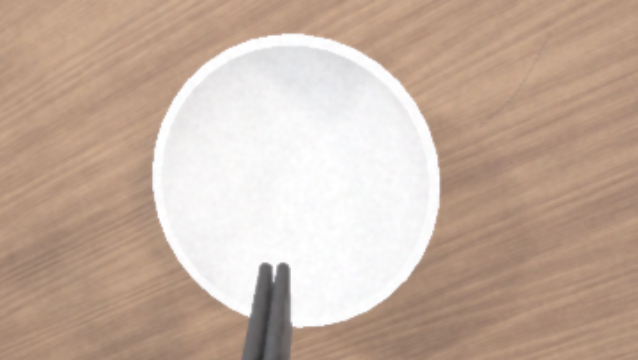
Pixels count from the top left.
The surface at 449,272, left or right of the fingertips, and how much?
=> Maybe 2.4 inches right.
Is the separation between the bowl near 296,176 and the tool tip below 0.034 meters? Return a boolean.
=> false
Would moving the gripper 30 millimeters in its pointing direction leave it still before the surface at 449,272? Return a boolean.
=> true
